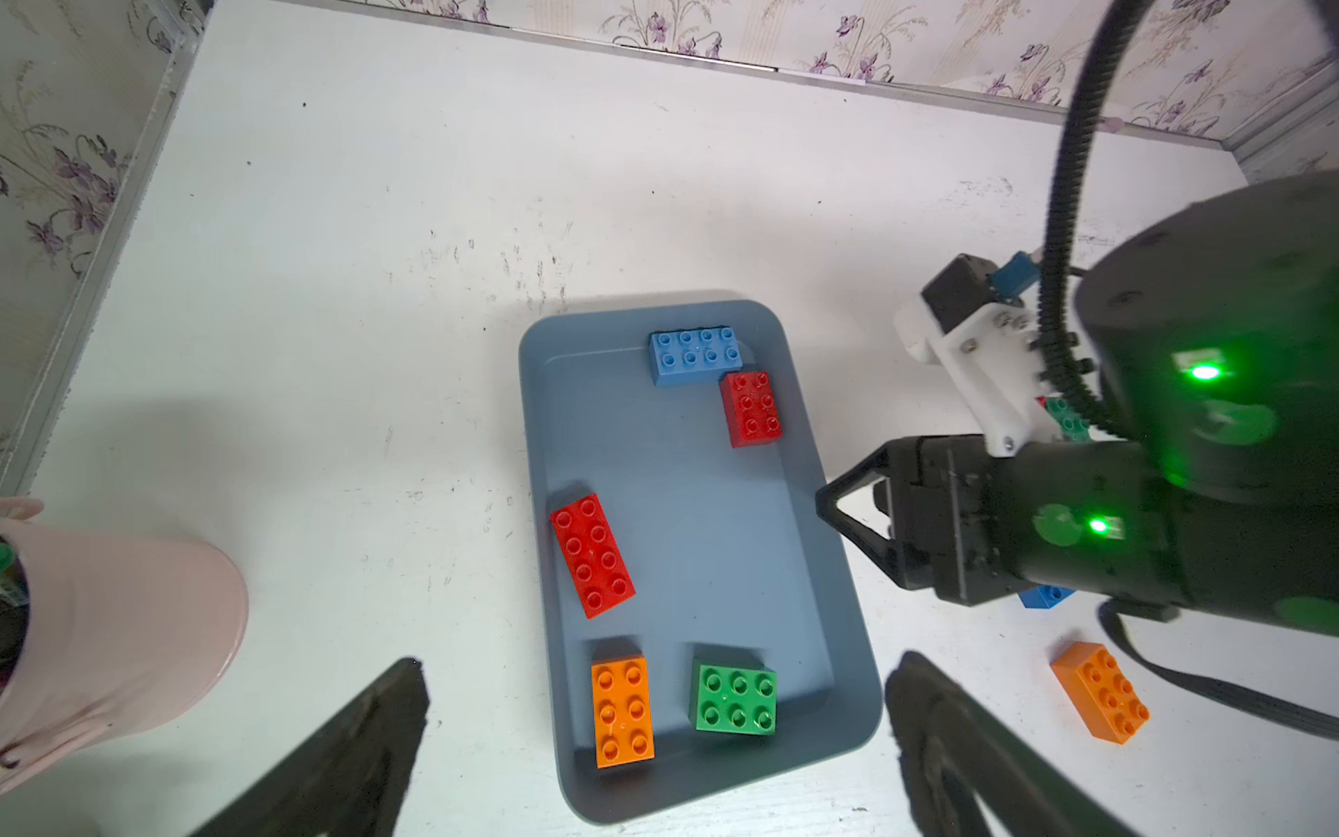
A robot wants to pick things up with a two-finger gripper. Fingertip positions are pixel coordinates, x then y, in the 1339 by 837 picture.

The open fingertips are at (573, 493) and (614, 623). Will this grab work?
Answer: Yes

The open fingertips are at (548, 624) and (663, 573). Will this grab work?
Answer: No

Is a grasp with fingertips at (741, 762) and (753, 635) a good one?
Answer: No

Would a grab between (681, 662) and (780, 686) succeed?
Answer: Yes

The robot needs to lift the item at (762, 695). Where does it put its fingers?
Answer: [[667, 703], [785, 689]]

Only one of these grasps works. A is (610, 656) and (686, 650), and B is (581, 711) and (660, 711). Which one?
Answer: B

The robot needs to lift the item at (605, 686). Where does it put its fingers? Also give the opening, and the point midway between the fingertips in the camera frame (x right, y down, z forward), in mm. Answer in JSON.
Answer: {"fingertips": [[580, 717], [659, 692]], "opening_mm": 48, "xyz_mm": [-24, 162, 278]}

